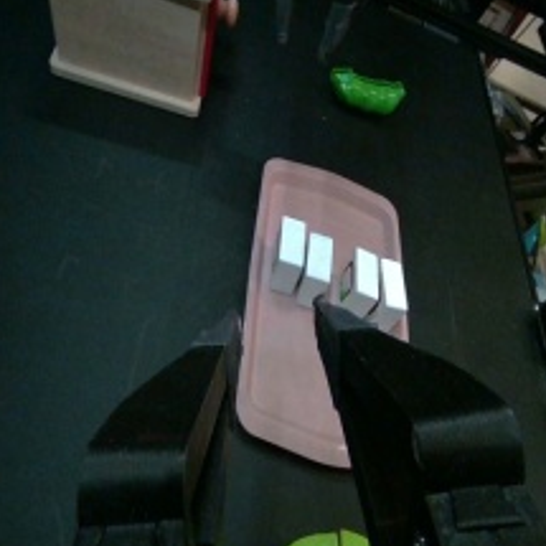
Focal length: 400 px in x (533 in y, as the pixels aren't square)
[request] Need the farther of the table near <74, 265> and point <468, 346> from the camera.
[reply] Point <468, 346>, it's more distant.
[request] how far away is point <483, 471> from the camera in this shot
(Unit: mm)
[reply] It's about 72 mm away.
[request] Depth of point <41, 366> from the viewer, in mm?
[reply] I'd estimate 260 mm.
[request] How far is it from point <44, 100> over to the table near <74, 265>, in mm?
[reply] I get 128 mm.
[request] Given point <64, 394> and point <44, 100>, return the one closer to the camera.
[reply] It's point <64, 394>.
[request] What's the distance to point <173, 250> from the camera position, in mm?
[reply] It's 313 mm away.
[request] Point <483, 471> and point <8, 74>: distance, in mm?
[reply] The distance is about 406 mm.
